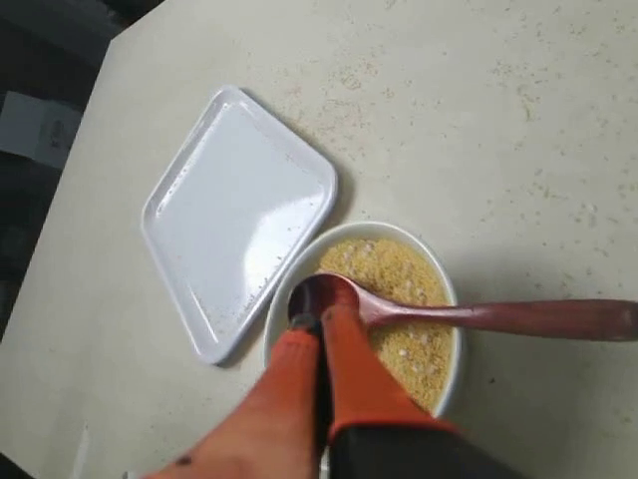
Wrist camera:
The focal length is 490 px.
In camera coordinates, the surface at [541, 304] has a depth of 189 millimetres.
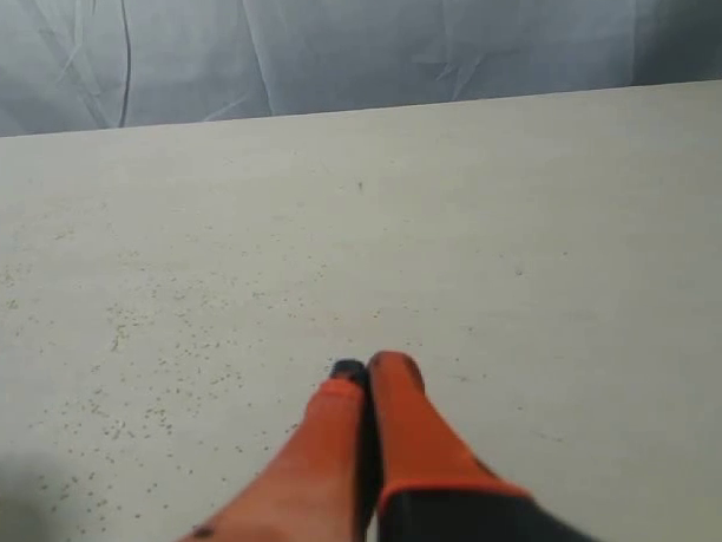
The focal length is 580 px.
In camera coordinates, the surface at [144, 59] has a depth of 784 millimetres.
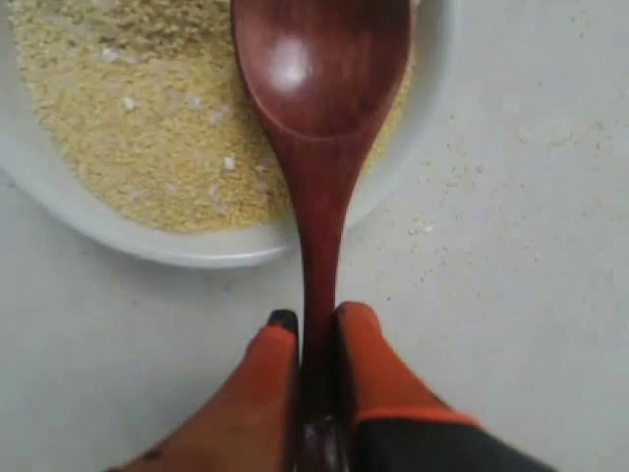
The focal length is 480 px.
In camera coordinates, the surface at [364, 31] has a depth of 103 millimetres.
